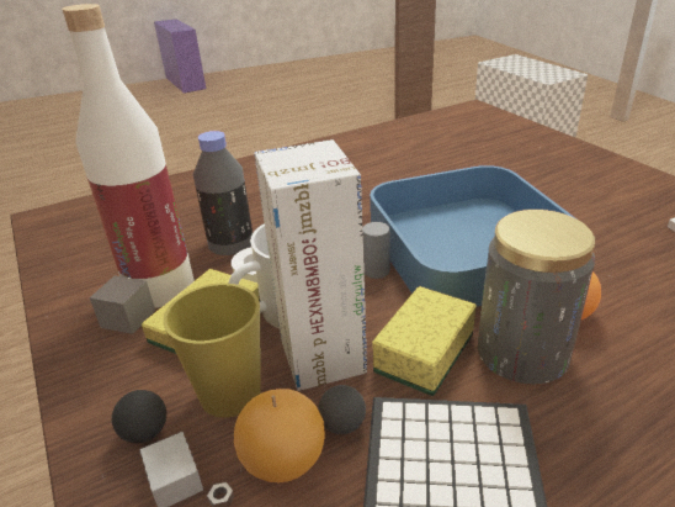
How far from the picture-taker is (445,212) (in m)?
0.764

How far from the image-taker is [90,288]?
0.664 meters

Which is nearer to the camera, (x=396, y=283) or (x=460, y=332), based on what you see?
(x=460, y=332)

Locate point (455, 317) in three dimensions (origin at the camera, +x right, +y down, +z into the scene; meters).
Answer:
(0.111, 0.060, 0.522)

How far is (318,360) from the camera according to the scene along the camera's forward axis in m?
0.496

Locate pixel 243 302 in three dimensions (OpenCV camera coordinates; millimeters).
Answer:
(-82, 43, 488)

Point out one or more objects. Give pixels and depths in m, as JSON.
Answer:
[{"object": "nut", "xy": [218, 491], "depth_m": 0.424}, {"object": "cylinder", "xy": [376, 249], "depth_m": 0.626}, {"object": "ball", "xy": [139, 416], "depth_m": 0.448}, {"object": "block", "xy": [171, 470], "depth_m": 0.418}]

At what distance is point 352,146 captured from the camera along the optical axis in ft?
3.231

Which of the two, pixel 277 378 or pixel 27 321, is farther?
pixel 27 321

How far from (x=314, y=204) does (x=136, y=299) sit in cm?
27.1

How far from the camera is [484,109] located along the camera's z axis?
111.3 cm

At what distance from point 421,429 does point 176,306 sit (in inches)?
8.89

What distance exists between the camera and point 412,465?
0.417m

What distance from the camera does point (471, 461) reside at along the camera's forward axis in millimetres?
417

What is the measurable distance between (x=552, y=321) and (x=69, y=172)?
2.458 m

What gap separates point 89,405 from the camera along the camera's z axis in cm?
51.0

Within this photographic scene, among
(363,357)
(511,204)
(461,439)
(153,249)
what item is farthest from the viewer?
(511,204)

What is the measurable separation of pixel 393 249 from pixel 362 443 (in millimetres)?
260
